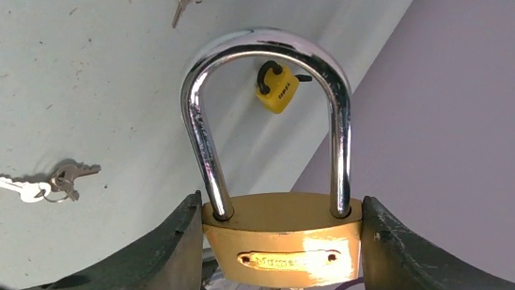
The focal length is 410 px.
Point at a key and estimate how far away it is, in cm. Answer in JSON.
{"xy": [31, 190], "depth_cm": 27.4}
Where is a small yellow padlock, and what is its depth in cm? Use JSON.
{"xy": [277, 82], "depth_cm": 43.9}
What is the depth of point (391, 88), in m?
0.80
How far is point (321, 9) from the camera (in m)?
0.47
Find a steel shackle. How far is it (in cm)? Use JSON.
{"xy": [272, 42], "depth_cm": 9.8}
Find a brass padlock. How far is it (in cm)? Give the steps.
Location: (283, 239)
Opposite edges: (200, 166), (348, 151)
Apparent span = sqrt((348 - 200)^2 + (166 - 151)^2) = 149 px
True span ≈ 4.6 cm
Depth = focal length * true span / apparent span = 410 * 4.6 / 149 = 12.7 cm
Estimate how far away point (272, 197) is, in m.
0.15
